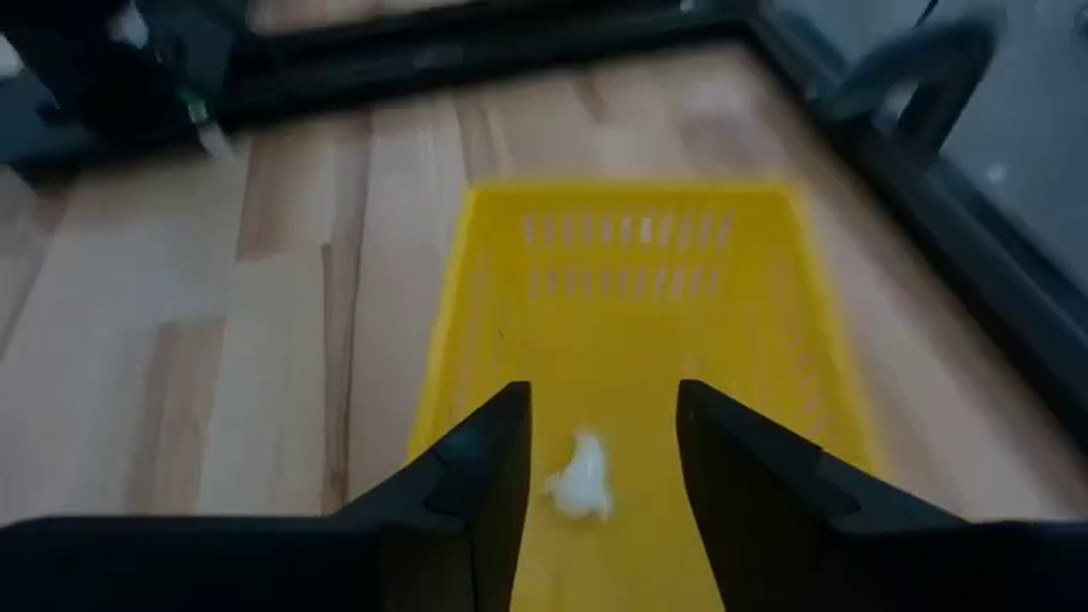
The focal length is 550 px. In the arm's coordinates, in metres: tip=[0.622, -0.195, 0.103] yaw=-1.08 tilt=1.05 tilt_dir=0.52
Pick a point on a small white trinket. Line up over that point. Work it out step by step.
Small white trinket: pixel (583, 480)
Where the gripper would land: (597, 538)
Gap right in the picture ≈ -0.004 m
Gap up in the picture ≈ 0.018 m
Picture right, in the arm's axes = (cos(yaw), sin(yaw)) = (cos(-1.08), sin(-1.08)) = (0.471, -0.882)
Picture up, in the arm's axes = (-sin(yaw), cos(yaw)) = (0.882, 0.471)
Move = gap right * picture right + gap up * picture up = -0.004 * (0.471, -0.882) + 0.018 * (0.882, 0.471) = (0.014, 0.012) m
New position = tip + move = (0.622, -0.195) + (0.014, 0.012) = (0.636, -0.183) m
Length of the move = sqrt(0.014^2 + 0.012^2) = 0.018 m
Lined up before the move (within 0.02 m)? 0.018 < 0.02, so yes
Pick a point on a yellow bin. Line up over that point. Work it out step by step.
Yellow bin: pixel (638, 291)
Where the gripper would land: (597, 538)
Gap right in the picture ≈ 0.020 m
Gap up in the picture ≈ 0.088 m
Picture right, in the arm's axes = (cos(yaw), sin(yaw)) = (cos(-1.08), sin(-1.08)) = (0.471, -0.882)
Picture up, in the arm's axes = (-sin(yaw), cos(yaw)) = (0.882, 0.471)
Move = gap right * picture right + gap up * picture up = 0.020 * (0.471, -0.882) + 0.088 * (0.882, 0.471) = (0.087, 0.024) m
New position = tip + move = (0.622, -0.195) + (0.087, 0.024) = (0.709, -0.171) m
Length of the move = sqrt(0.087^2 + 0.024^2) = 0.090 m
Lined up before the move (within 0.02 m)? 0.090 >= 0.02, so no
